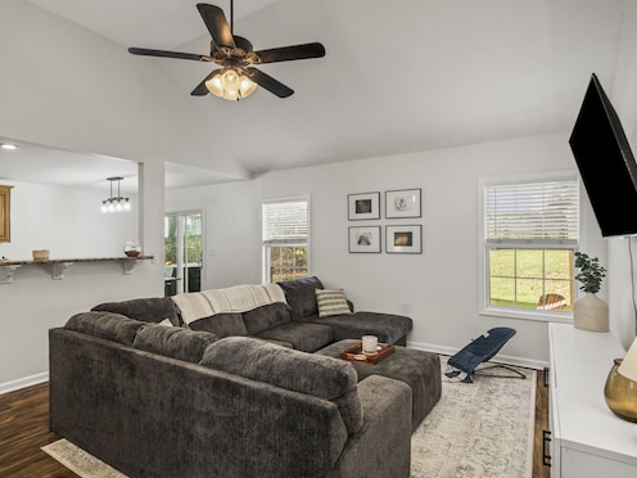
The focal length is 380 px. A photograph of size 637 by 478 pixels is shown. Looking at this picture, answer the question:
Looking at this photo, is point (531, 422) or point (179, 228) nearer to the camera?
point (531, 422)

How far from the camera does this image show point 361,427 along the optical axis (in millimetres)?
1622

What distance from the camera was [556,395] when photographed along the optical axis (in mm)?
1828

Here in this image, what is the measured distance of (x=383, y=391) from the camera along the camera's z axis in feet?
6.48

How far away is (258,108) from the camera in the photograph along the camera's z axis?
464cm

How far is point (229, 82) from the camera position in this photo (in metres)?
2.45

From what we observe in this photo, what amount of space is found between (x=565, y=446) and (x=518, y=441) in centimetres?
151

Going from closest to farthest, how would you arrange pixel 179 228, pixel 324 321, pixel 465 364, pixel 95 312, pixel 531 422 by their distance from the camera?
pixel 95 312, pixel 531 422, pixel 465 364, pixel 324 321, pixel 179 228

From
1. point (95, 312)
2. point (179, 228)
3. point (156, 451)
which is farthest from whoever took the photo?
point (179, 228)

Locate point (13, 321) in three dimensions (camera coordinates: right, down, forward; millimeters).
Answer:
(-2855, 775, 3336)

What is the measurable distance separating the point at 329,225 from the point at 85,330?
143 inches

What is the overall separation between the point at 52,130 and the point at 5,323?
1835 millimetres

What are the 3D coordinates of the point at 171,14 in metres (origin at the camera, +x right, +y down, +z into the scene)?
(-1.35, -2.05, 3.33)

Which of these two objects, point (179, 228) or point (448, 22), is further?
point (179, 228)

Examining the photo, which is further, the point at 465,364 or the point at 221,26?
the point at 465,364

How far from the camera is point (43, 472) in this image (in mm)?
2132

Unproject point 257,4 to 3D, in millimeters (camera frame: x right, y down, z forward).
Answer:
(-551, -2092, 3313)

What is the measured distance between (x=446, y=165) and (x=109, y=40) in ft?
13.1

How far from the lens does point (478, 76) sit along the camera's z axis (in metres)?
3.61

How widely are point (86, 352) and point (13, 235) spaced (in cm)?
493

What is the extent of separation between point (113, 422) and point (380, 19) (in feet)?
11.8

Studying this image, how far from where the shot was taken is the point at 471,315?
453 centimetres

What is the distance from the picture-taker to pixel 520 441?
271cm
